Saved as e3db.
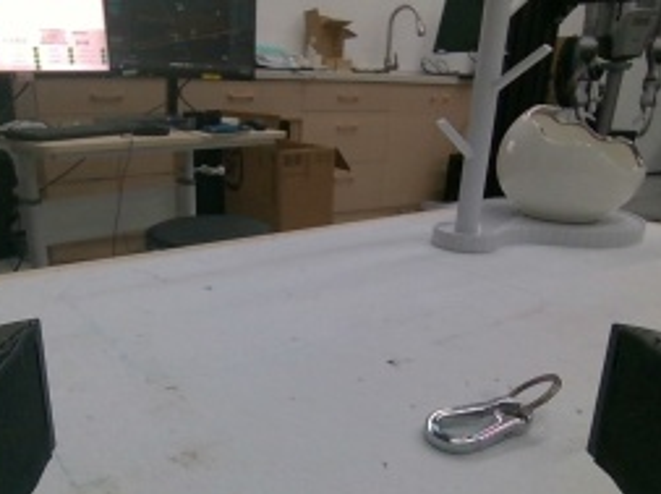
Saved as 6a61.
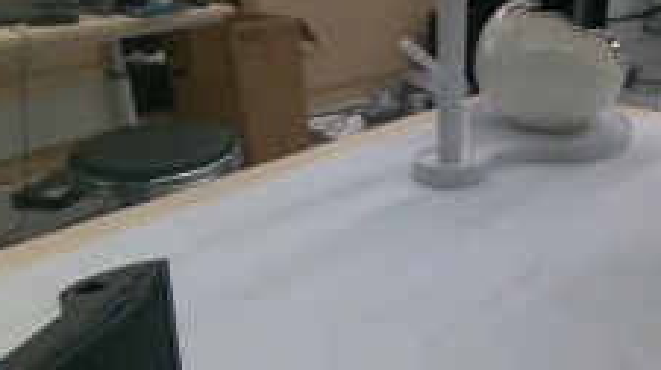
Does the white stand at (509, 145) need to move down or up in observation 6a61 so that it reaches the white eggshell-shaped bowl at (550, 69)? up
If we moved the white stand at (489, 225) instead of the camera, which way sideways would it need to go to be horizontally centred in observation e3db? left
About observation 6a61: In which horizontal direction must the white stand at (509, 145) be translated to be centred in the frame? left
